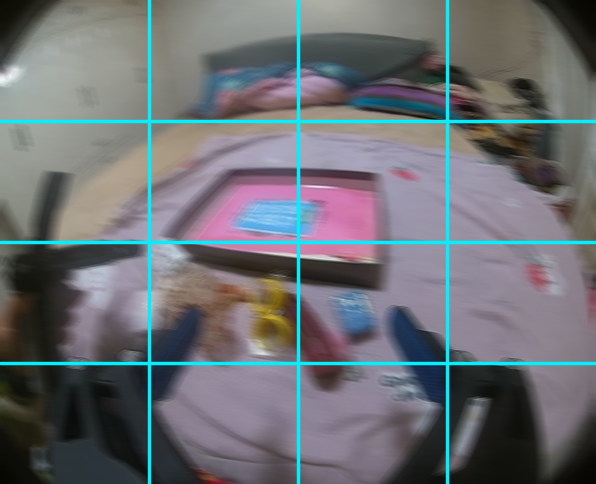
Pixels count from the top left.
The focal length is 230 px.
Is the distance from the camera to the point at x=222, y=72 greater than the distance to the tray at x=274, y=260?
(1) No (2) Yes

(2) Yes

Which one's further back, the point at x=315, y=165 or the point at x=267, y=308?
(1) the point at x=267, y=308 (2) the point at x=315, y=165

(2) the point at x=315, y=165

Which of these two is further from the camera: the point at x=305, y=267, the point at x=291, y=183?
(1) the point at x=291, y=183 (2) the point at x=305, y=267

(1) the point at x=291, y=183

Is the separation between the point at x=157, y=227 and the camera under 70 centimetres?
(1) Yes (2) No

(1) Yes

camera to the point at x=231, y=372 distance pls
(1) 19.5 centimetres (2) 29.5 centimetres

(1) 19.5 centimetres

